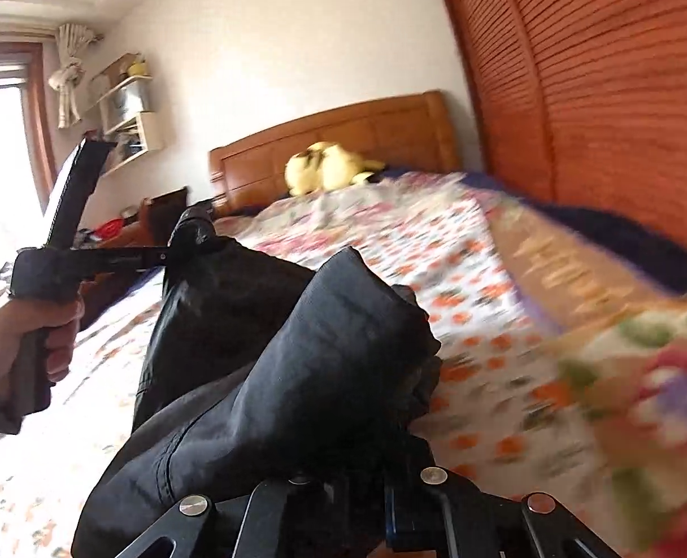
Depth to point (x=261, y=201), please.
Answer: The z-distance from the camera to point (x=261, y=201) is 1.95m.
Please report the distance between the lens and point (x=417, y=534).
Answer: From the viewpoint of this photo, point (x=417, y=534) is 0.06m away.
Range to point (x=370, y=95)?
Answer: The distance from the camera to point (x=370, y=95) is 1.77m.
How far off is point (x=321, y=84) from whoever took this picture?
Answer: From the lens, point (x=321, y=84) is about 1.79m away.
